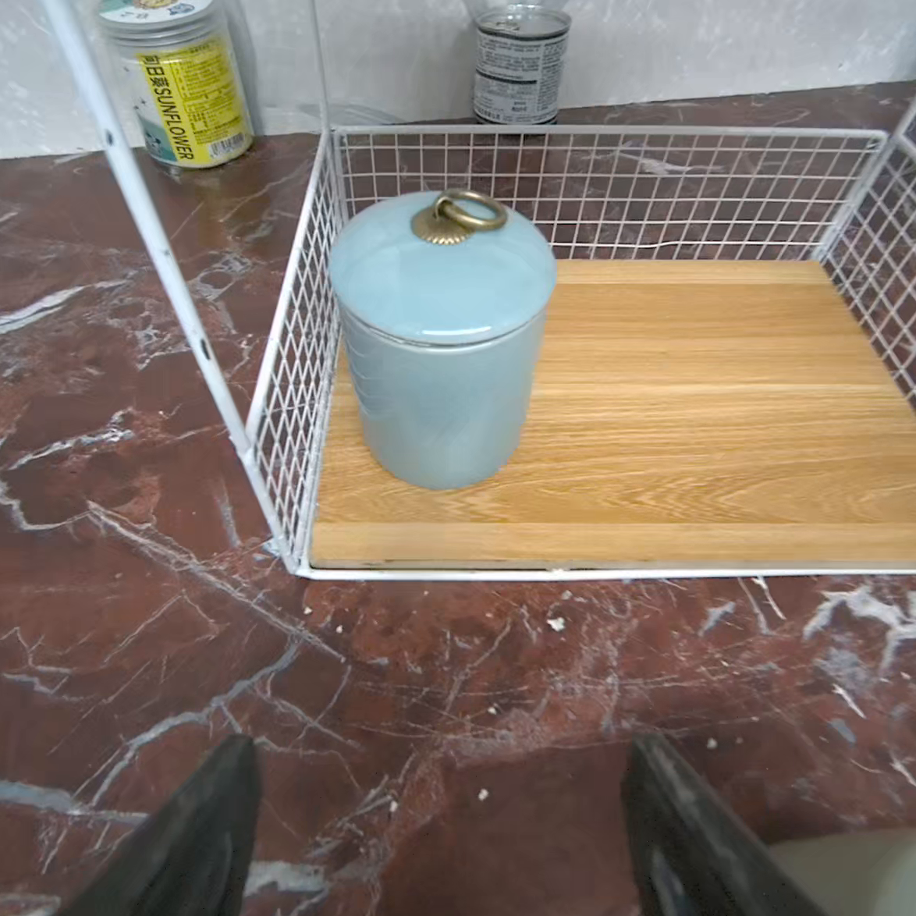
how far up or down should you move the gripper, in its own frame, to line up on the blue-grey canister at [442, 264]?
up: 0.06 m
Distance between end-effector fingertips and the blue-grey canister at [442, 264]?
0.14 m
